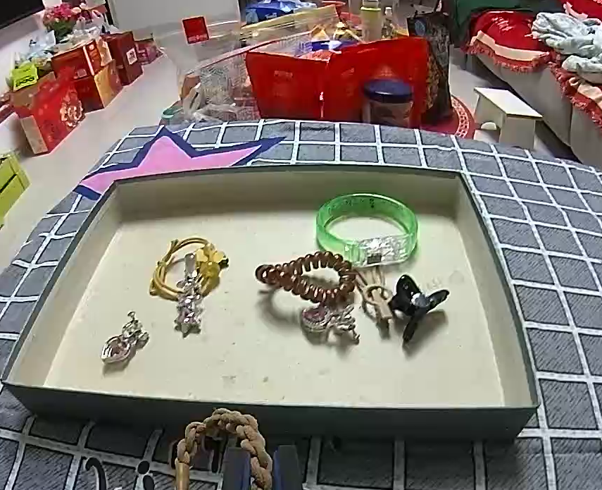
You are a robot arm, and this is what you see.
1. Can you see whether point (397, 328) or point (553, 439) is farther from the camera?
point (397, 328)
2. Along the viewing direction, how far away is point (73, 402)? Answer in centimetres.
19.3 centimetres
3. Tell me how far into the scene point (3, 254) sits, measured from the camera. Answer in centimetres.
129.4 centimetres
